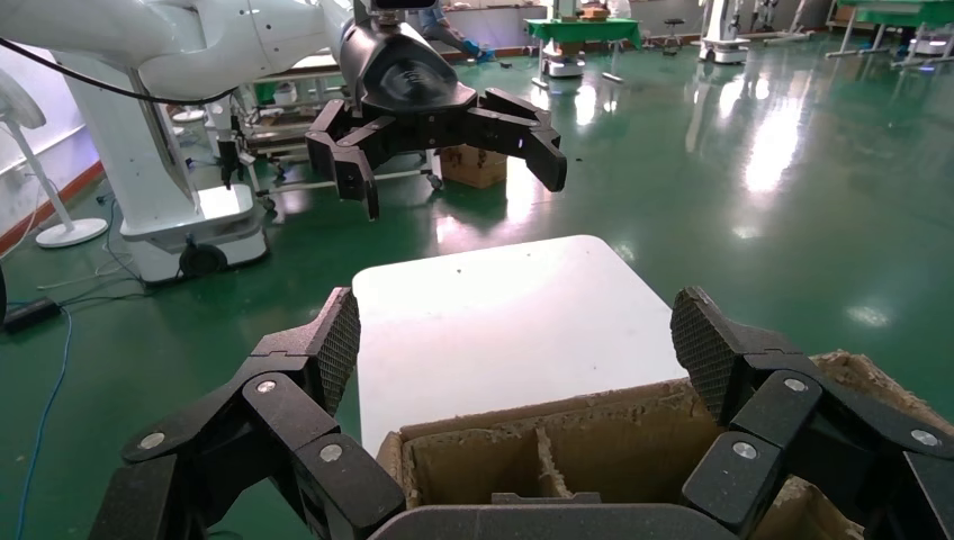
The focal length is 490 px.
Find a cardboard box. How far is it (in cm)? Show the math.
Position in the image: (475, 168)
Edge pixels: (441, 159), (505, 174)
Size in the image = √((505 - 441)² + (174 - 159)²) = 66 px
Physical size ≈ 42.8 cm
Distance from the camera = focal length × physical size / size in the image = 490 × 42.8 / 66 = 317.8 cm
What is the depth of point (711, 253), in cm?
242.6
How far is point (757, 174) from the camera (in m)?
3.213
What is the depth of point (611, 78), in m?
5.562
